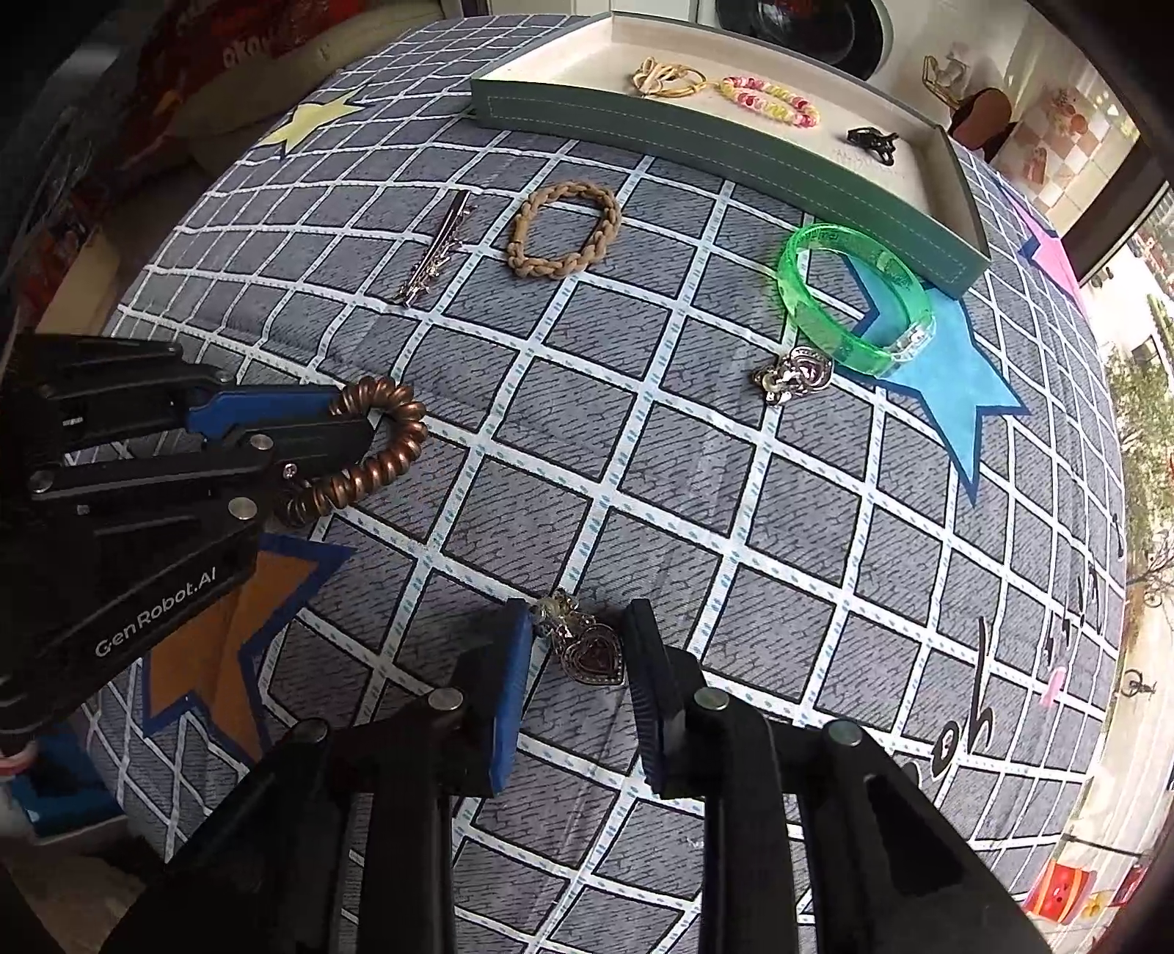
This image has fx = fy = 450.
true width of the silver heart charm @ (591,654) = 1.7 cm.
